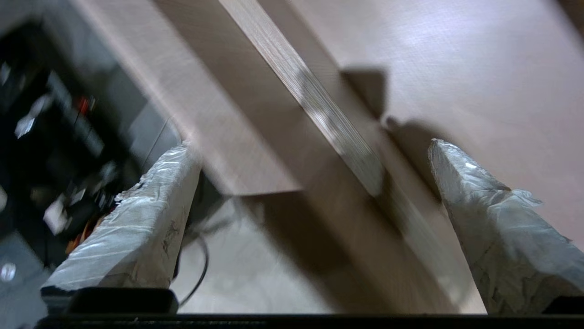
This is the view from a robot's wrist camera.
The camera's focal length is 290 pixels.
[INFO] the spot at pixel (18,258) camera depth: 0.34 m
[INFO] the spot at pixel (27,283) z distance from camera: 0.33 m
[INFO] d(the spot at pixel (18,258), the spot at pixel (22,273)): 0.02 m
[INFO] the spot at pixel (34,273) depth from viewpoint: 0.34 m
[INFO] sensor-to-spot at pixel (22,273) distance: 0.33 m
